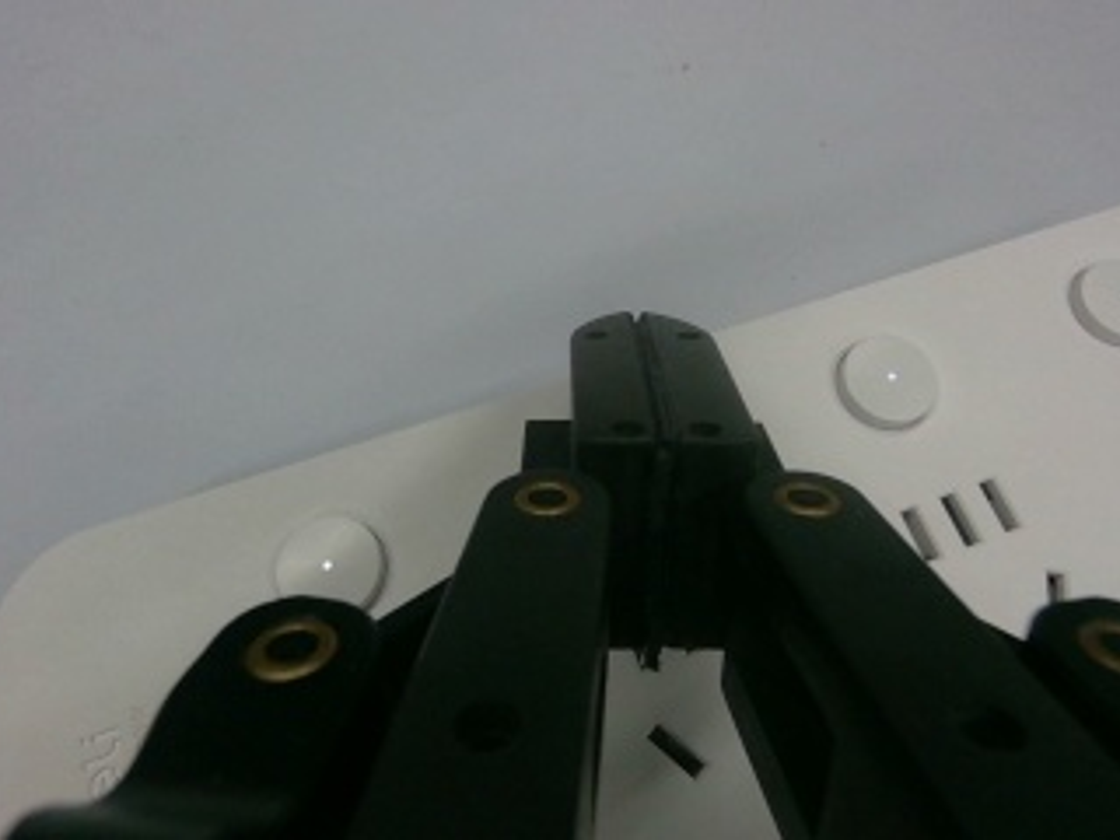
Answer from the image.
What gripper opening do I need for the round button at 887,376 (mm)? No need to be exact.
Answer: 15 mm.
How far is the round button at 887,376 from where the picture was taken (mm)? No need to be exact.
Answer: 112 mm.
